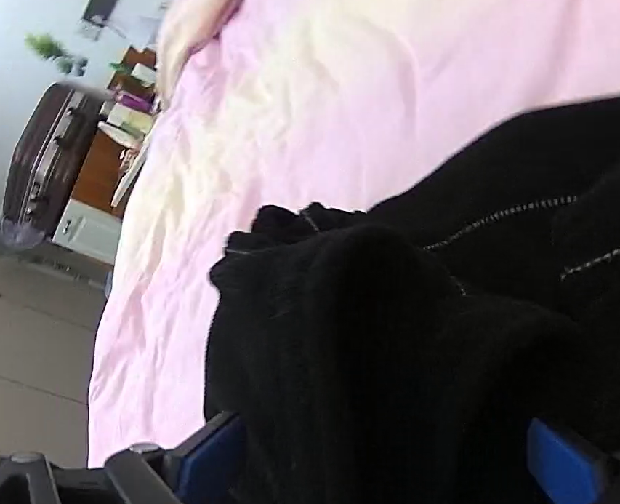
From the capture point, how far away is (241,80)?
662 millimetres

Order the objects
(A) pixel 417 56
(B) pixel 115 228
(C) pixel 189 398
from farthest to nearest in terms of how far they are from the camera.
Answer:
(B) pixel 115 228
(C) pixel 189 398
(A) pixel 417 56

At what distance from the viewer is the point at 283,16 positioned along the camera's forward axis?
24.47 inches

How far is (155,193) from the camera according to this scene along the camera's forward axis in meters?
0.783

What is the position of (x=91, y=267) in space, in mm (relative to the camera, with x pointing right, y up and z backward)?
(-1210, -69, -2817)

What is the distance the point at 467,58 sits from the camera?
0.306 metres

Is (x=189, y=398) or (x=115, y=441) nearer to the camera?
(x=189, y=398)

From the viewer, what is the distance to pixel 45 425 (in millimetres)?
2637

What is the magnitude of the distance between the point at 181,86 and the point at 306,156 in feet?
1.973

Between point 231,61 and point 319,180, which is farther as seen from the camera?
point 231,61

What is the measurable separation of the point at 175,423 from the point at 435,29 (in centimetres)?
38.7

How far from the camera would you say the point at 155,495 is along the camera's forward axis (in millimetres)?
74

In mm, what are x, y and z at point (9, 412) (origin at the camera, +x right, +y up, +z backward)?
(-1683, -828, -2539)

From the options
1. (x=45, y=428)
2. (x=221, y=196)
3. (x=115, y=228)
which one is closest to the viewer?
(x=221, y=196)

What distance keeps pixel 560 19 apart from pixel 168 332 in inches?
18.06

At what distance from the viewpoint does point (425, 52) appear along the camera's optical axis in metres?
0.343

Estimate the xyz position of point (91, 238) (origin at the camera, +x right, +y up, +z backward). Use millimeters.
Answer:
(-843, 59, -1963)

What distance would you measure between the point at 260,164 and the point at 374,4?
0.566ft

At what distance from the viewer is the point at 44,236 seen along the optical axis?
211.8 centimetres

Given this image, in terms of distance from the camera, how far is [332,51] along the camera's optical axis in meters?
0.452

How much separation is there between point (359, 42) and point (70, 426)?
292.2 cm

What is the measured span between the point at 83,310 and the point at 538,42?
3076 mm

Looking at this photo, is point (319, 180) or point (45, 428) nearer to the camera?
point (319, 180)
